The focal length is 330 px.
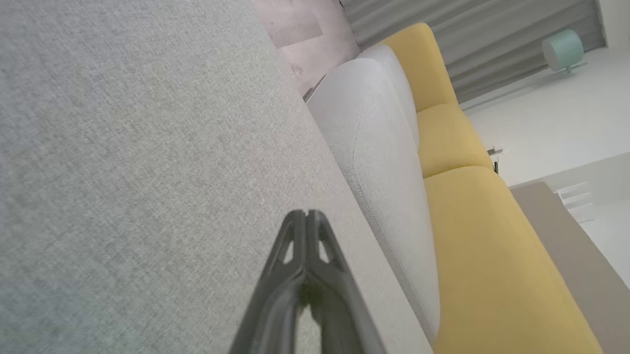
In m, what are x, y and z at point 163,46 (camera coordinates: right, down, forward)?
(-0.084, -0.072, 0.183)

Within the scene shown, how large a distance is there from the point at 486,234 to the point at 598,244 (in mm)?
891

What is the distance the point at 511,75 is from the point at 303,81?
270.3 cm

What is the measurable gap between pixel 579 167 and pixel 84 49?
2.147 meters

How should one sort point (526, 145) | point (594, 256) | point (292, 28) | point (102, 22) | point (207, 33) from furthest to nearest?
point (526, 145) > point (292, 28) > point (594, 256) > point (207, 33) > point (102, 22)

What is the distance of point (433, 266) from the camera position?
2.826 ft

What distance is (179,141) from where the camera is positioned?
167 mm

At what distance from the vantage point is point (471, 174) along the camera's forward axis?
1543mm

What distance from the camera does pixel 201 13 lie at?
0.767ft

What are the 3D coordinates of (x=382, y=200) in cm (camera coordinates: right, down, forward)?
(13.2, 4.7, 65.9)

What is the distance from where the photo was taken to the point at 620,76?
2.415 m

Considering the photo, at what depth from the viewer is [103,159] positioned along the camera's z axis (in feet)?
0.419

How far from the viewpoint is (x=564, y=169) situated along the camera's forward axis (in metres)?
1.750

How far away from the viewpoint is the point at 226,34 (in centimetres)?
25.5

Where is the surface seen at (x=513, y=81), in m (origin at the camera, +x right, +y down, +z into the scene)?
(1.940, -0.940, 3.332)

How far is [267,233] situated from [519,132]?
2603 mm

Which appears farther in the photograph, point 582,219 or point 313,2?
point 313,2

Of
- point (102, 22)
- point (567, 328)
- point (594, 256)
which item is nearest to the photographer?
point (102, 22)

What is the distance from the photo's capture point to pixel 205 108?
0.636 ft

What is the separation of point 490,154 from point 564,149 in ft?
1.384

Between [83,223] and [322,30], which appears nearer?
[83,223]

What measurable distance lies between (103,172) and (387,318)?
307mm
